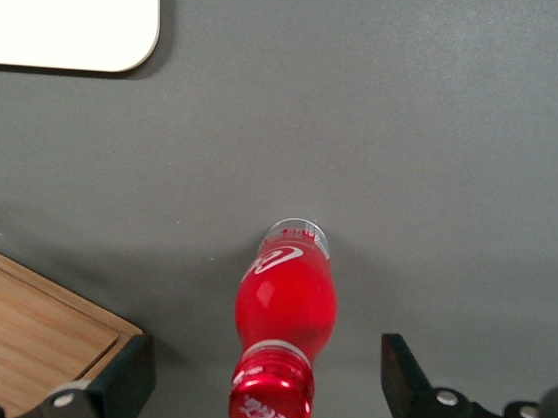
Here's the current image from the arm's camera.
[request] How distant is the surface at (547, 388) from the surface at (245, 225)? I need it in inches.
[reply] 11.1 inches
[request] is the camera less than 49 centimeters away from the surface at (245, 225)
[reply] yes
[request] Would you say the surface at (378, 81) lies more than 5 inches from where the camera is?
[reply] yes
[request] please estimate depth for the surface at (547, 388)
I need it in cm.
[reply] 30.9 centimeters
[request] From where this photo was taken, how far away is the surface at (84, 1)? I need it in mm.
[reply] 276 millimeters
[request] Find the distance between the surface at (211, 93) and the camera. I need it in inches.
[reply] 11.2 inches
